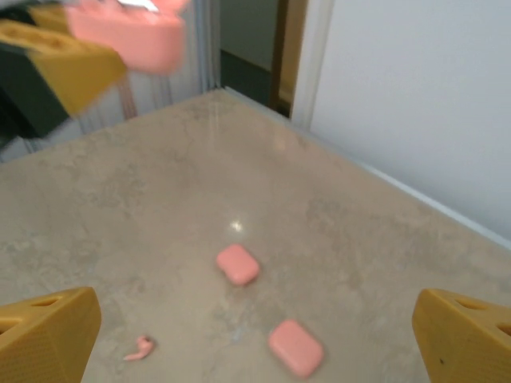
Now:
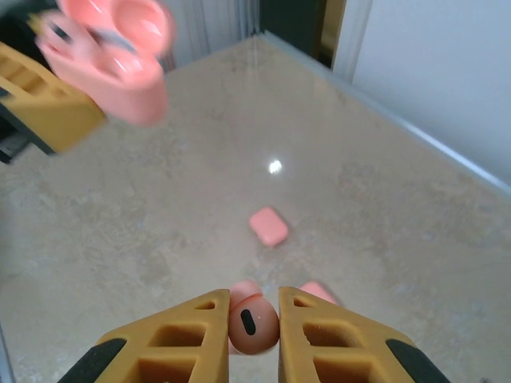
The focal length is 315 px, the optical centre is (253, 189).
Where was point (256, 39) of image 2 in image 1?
[218, 92]
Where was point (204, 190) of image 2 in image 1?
[166, 230]
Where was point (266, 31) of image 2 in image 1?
[226, 87]
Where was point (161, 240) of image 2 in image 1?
[116, 285]
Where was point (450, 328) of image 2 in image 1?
hidden
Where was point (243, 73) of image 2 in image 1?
[205, 121]
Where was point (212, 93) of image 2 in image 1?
[175, 138]
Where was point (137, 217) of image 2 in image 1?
[88, 261]
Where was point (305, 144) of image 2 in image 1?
[270, 183]
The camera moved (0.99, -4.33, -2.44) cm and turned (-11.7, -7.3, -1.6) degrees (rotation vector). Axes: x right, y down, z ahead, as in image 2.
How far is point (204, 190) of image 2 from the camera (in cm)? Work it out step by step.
In image 1: (166, 230)
Lens distortion: small
Without the rotation = (166, 230) rotated by (11.7, 7.3, 1.6) degrees = (208, 163)
Shift in y = 163 - 190 = -27 px
Pixels from centre = 163 - 189 = -26 px
Depth = (focal length * move down - pixels from centre * move ahead) / shift = (315 * (-4.33) - (-26) * (-2.44)) / (-27) = (-1363.95 - 63.44) / (-27) = -1427.39 / (-27) = 52.9 cm
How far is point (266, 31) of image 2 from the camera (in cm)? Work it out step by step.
In image 1: (226, 87)
Lens distortion: small
Without the rotation = (226, 87) rotated by (11.7, 7.3, 1.6) degrees = (270, 10)
Shift in y = 10 - 31 = -21 px
Pixels from centre = 10 - 189 = -179 px
Depth = (focal length * move down - pixels from centre * move ahead) / shift = (315 * (-4.33) - (-179) * (-2.44)) / (-21) = (-1363.95 - 436.76) / (-21) = -1800.71 / (-21) = 85.7 cm
